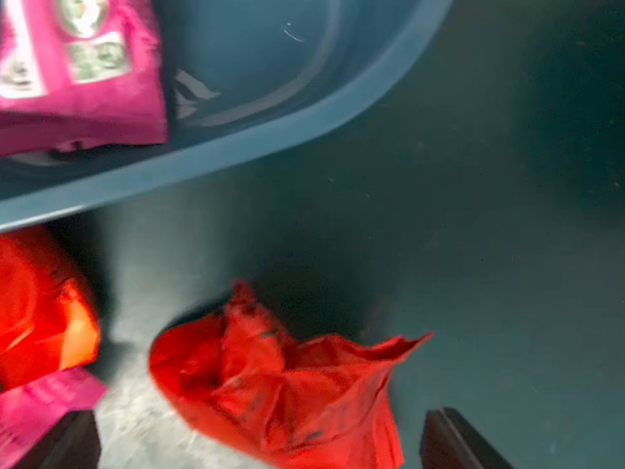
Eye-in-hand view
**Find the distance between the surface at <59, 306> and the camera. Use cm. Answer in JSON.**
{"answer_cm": 12.5}

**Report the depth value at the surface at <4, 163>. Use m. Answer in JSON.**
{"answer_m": 0.124}

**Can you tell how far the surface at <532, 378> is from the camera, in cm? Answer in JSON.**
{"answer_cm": 18.2}

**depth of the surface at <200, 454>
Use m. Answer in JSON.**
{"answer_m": 0.162}

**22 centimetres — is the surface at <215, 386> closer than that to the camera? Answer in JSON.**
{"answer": true}

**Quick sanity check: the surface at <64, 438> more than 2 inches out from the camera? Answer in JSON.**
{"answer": true}

